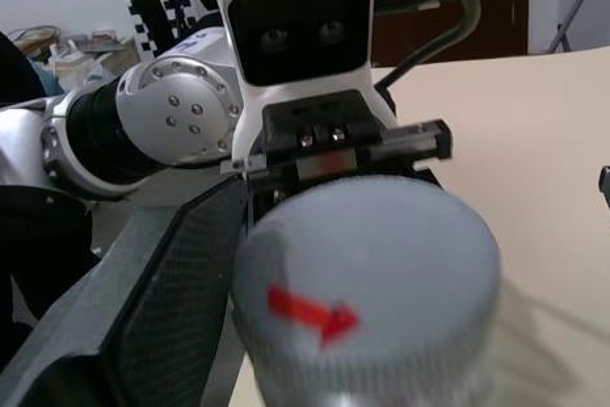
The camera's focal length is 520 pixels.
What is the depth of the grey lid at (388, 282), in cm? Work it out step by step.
Physical size ≈ 4.6 cm
Edge pixels: (234, 282), (499, 282)
Apparent size = 499 - 234 = 265 px
Depth = focal length * physical size / apparent size = 520 * 4.6 / 265 = 9.0 cm
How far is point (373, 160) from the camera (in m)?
0.159
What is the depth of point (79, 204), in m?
0.300
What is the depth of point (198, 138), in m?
0.261
